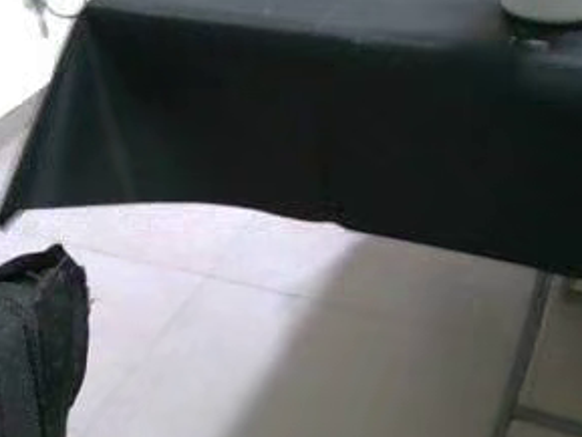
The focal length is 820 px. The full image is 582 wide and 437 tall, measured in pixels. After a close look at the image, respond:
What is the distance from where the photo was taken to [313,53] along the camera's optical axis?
35.5cm

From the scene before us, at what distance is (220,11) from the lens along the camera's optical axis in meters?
0.389

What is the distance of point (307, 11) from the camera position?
380mm

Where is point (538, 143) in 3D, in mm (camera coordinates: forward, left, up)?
(320, -98, 30)

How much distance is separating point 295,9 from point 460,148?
108mm

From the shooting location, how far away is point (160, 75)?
0.398m

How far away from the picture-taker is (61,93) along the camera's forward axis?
0.416 metres

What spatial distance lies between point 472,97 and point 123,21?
0.582 ft

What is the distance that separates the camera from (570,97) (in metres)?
0.307

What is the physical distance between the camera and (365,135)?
0.360 meters

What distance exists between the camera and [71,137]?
42.6cm

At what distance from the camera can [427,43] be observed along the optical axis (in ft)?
1.103

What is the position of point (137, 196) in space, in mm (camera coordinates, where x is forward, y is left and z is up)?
(442, 84, 13)

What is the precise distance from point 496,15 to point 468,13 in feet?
0.042

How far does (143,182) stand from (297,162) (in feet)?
0.317

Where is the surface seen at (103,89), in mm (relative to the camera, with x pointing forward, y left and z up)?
(416, 97, 67)
